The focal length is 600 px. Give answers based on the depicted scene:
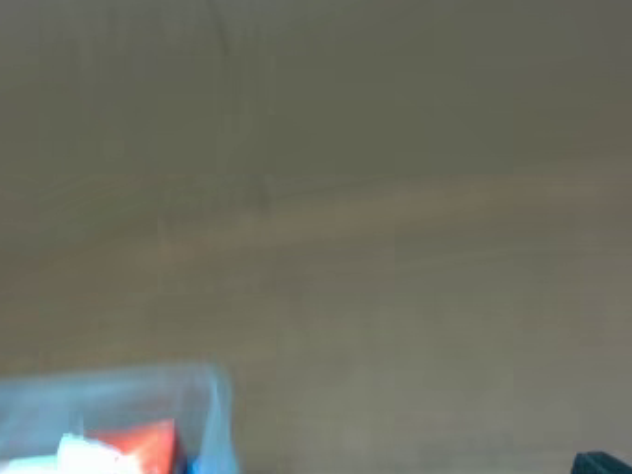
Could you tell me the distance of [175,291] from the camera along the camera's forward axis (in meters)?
0.584

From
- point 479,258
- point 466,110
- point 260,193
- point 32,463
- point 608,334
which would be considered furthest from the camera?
point 260,193

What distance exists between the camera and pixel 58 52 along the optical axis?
597 mm

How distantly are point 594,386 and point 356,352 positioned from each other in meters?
0.164

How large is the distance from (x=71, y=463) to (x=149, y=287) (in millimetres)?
286

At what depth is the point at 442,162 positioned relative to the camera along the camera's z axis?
662 millimetres

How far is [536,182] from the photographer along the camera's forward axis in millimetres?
637

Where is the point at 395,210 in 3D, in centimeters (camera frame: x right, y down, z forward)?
(8.2, -2.8, 64.1)

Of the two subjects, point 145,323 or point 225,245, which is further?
point 225,245

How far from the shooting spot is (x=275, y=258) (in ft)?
1.982

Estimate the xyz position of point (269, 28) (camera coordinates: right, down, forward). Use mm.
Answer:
(-46, -200, 587)

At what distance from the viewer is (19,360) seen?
532mm

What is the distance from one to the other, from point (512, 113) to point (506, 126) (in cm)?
1.4

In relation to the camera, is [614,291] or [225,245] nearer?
[614,291]

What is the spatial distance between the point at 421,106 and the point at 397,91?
0.030 metres

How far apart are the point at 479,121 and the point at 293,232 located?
0.222 meters

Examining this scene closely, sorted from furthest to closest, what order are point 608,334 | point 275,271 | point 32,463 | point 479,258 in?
point 275,271, point 479,258, point 608,334, point 32,463

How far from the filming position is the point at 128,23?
22.93 inches

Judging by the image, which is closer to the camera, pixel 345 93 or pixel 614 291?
pixel 614 291

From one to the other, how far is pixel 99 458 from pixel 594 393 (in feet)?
1.018

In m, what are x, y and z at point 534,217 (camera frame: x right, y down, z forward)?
(0.204, -0.018, 0.583)

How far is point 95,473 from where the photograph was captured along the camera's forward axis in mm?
317

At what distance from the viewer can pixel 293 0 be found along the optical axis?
0.573 meters
